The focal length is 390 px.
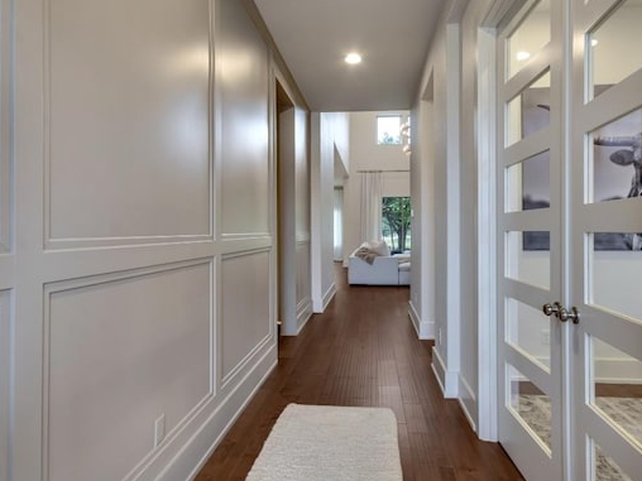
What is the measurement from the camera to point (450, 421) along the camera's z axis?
220 cm

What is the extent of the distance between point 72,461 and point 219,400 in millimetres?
1000

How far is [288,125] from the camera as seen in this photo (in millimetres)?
4054

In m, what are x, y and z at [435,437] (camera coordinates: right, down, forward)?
(0.60, 1.02, 2.03)

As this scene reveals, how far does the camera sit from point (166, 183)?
1.57 metres

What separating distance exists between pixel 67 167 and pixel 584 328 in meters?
1.58

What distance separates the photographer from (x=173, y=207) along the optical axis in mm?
1640

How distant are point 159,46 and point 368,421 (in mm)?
2077

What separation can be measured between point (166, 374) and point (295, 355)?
197 cm

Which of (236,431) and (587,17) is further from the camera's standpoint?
(236,431)

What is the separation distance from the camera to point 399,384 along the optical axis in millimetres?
2751

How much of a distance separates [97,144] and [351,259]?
676 centimetres

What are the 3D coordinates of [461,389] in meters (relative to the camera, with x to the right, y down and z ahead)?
(0.86, 0.91, 2.37)

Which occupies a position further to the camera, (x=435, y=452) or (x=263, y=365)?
(x=263, y=365)

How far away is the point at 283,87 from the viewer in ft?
11.5

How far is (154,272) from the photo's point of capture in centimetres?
151

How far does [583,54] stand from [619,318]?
805mm

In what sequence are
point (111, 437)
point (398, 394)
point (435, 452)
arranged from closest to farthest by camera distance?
point (111, 437) → point (435, 452) → point (398, 394)

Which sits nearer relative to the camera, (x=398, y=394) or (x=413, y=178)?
(x=398, y=394)

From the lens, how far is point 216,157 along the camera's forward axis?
202cm

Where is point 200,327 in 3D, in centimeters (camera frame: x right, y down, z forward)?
(-57, 41, 189)

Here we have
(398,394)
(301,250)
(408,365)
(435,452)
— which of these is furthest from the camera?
(301,250)

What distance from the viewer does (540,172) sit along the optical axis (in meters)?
1.51
